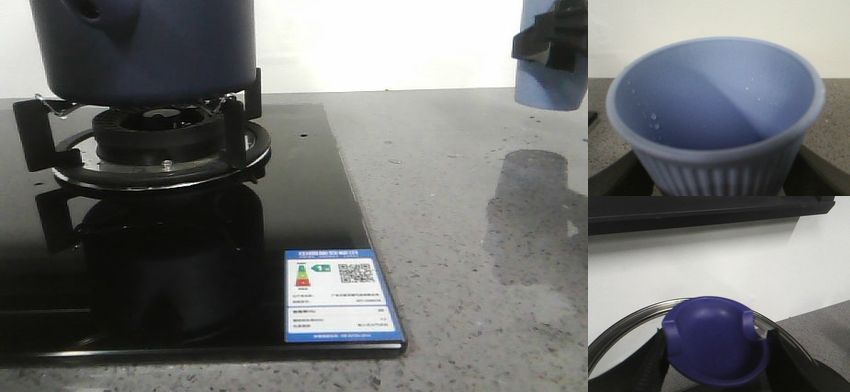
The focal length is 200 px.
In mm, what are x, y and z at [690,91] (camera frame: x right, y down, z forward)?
(-19, -2, 129)

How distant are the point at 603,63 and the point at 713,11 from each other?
0.771ft

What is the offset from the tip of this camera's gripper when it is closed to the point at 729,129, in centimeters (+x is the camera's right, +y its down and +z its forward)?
(0.6, -0.5, 3.3)

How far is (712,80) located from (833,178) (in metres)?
0.09

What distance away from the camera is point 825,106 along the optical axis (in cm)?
25.8

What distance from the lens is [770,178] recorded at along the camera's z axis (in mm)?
70

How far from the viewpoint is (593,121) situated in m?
0.28

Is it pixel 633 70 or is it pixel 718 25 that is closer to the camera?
pixel 633 70

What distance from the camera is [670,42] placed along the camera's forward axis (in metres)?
0.34

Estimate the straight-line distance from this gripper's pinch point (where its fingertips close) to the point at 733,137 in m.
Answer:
0.04

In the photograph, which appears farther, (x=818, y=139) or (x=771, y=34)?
(x=771, y=34)

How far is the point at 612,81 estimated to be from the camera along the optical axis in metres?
0.37

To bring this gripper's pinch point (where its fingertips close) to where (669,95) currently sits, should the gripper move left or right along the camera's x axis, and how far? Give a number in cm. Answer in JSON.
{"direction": "left", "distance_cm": 3.1}

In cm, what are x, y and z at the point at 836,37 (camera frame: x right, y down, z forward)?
(15.8, -7.7, 27.5)

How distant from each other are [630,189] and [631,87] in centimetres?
4.4

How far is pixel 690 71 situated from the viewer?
0.411ft

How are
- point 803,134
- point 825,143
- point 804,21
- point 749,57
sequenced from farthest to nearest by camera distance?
point 804,21 > point 825,143 > point 749,57 > point 803,134

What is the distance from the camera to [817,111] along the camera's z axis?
66mm

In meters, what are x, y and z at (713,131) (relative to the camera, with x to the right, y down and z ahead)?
(-0.005, 0.028, 0.148)

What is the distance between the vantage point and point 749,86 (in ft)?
0.44

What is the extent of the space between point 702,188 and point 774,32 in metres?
0.27

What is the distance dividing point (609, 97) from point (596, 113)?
0.817ft

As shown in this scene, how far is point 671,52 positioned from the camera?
0.376 ft

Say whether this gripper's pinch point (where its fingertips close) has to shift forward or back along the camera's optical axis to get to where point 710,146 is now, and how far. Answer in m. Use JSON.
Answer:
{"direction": "forward", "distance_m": 0.033}

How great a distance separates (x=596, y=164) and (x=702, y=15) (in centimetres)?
24.2

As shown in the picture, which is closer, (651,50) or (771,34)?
(771,34)

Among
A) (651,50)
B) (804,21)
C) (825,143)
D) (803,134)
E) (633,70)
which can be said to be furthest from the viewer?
(651,50)
